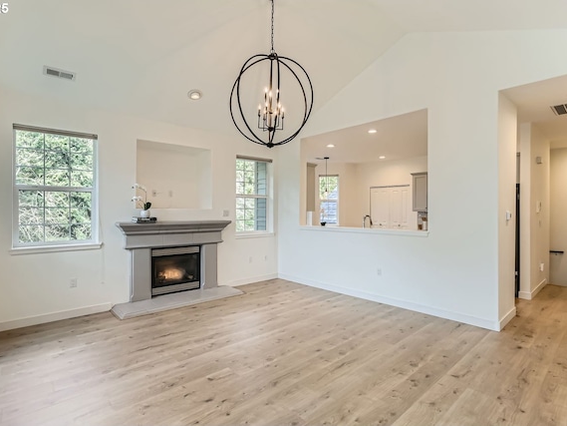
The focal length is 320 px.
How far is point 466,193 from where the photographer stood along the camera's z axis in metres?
3.78

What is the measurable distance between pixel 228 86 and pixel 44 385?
12.7 ft

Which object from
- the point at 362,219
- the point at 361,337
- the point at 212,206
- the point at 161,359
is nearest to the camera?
the point at 161,359

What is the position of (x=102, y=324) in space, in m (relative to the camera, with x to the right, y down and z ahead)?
(-2.14, 1.31, 3.78)

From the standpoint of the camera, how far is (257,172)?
20.7ft

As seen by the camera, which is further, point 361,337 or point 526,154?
point 526,154

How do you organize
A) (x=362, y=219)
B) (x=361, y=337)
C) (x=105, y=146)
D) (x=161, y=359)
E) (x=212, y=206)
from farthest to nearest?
(x=362, y=219) → (x=212, y=206) → (x=105, y=146) → (x=361, y=337) → (x=161, y=359)

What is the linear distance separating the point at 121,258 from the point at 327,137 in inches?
150

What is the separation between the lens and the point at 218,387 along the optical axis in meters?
2.44

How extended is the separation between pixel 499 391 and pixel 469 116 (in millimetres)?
2841

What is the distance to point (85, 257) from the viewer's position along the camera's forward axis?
4140mm

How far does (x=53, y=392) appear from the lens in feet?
7.77

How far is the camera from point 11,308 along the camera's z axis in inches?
143

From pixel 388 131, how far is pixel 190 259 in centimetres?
383

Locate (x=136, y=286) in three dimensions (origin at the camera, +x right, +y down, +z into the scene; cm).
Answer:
(-208, 104, 454)

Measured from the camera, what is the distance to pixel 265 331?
3.57m

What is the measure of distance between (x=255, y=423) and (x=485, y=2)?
390 cm

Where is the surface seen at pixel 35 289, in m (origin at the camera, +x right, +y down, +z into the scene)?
(-2.93, 0.90, 3.79)

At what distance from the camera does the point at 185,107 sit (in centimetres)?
470

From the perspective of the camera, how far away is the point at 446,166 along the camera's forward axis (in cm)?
394

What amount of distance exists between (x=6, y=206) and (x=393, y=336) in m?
4.51

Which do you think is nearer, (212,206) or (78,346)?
(78,346)

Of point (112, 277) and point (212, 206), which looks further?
point (212, 206)
